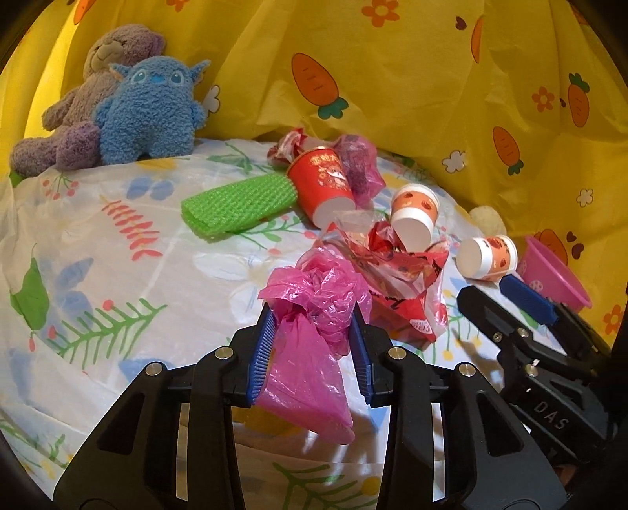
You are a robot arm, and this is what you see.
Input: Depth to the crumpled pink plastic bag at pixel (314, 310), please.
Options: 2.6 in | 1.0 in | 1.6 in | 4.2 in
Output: 4.2 in
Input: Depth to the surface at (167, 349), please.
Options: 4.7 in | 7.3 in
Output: 4.7 in
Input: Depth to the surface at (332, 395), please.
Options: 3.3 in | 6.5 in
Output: 3.3 in
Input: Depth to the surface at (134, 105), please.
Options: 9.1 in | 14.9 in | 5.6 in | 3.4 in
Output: 9.1 in
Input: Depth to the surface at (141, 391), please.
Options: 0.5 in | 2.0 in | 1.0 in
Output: 2.0 in
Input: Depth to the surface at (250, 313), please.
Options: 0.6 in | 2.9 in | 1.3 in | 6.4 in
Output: 6.4 in
